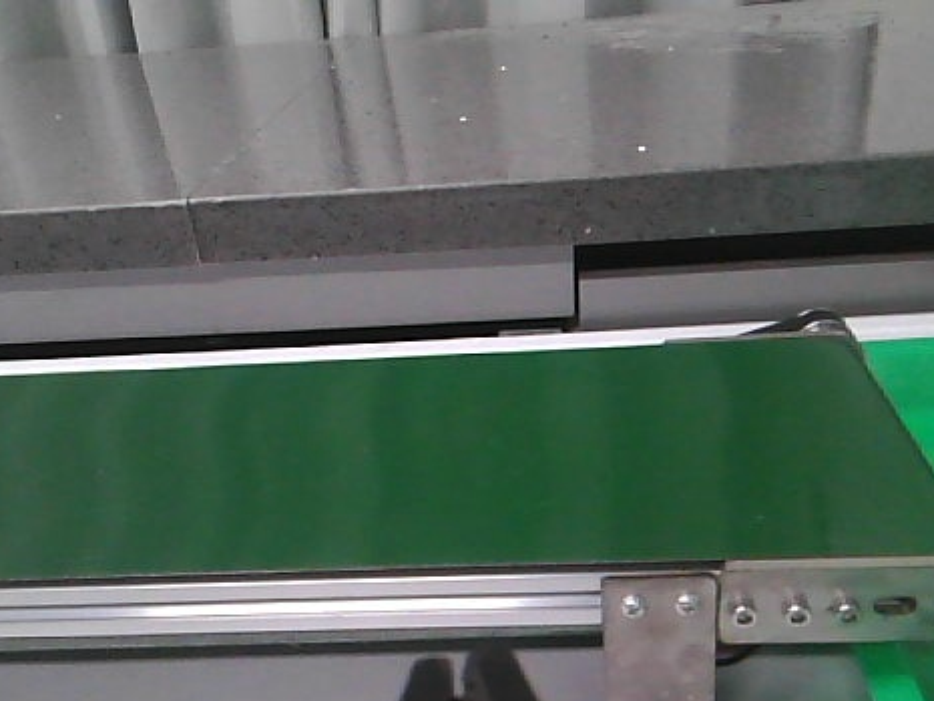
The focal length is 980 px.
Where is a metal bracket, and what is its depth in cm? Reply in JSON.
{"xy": [657, 617], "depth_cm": 28.9}
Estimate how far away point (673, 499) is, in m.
0.311
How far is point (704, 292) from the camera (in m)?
0.571
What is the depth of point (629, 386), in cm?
37.8
